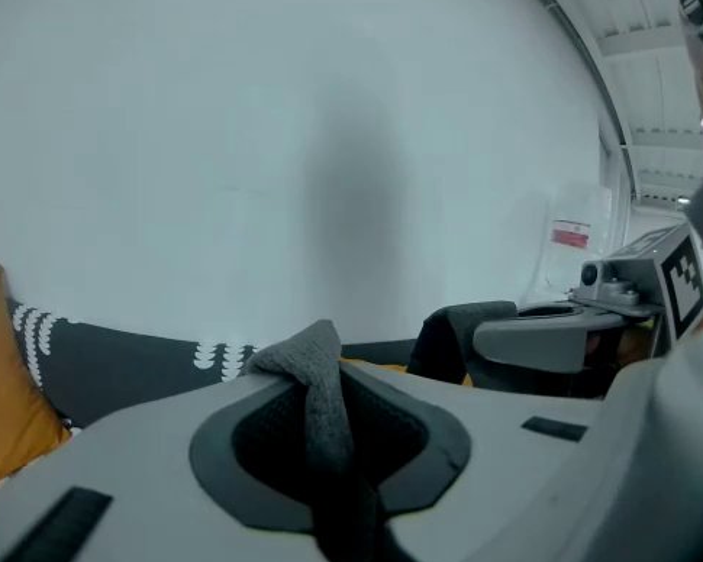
**From the camera's point of view, which is nearer: the spot at (394, 103) or the spot at (158, 246)?**
spot at (158, 246)

**So how far is the spot at (168, 241) from the spot at (409, 133), in cm? Number only.**
62.7

**How far away does the spot at (409, 133) sit from the point where this was shot, in cm? Number only.**
47.7

**The spot at (168, 241) and the spot at (199, 345): which is further from the camera?**
spot at (199, 345)

**Distance, the spot at (158, 246) to the spot at (326, 219), in cm? Number only.**
38.1

**Length of the straight line joining the spot at (199, 345) and the spot at (345, 100), in cm? Number only.**
67.7

